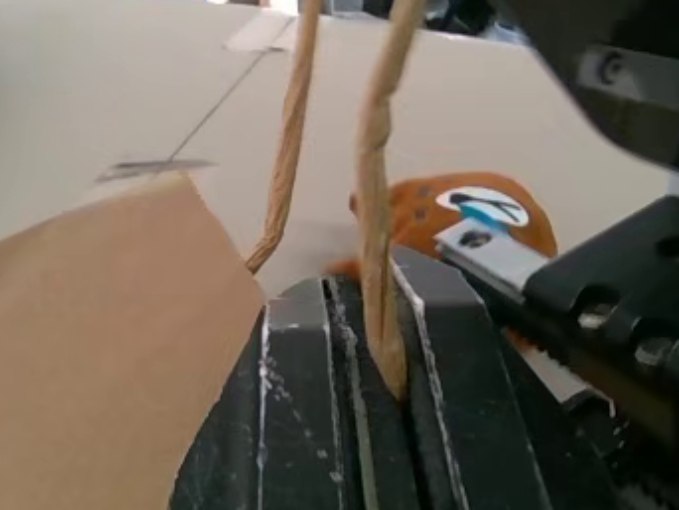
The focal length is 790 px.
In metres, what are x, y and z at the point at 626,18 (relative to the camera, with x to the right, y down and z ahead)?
(0.032, -0.026, 0.088)

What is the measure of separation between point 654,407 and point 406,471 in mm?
57

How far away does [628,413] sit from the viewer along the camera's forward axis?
113 mm

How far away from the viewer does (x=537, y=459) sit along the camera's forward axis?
0.202 feet

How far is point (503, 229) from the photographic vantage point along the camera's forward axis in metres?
0.304

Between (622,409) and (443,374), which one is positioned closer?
(443,374)

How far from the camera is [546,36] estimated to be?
104mm

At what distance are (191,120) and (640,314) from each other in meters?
0.379

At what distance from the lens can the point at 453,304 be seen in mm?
77

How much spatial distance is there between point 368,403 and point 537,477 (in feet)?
0.049

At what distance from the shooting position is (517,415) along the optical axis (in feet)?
0.212

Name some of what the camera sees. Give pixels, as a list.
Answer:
- tan cord handles (376, 127)

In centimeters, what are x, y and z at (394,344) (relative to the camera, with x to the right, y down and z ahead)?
(0.5, 0.8, 7.1)

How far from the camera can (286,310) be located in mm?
77

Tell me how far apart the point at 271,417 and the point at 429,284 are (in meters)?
0.024

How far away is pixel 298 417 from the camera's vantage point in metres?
0.064
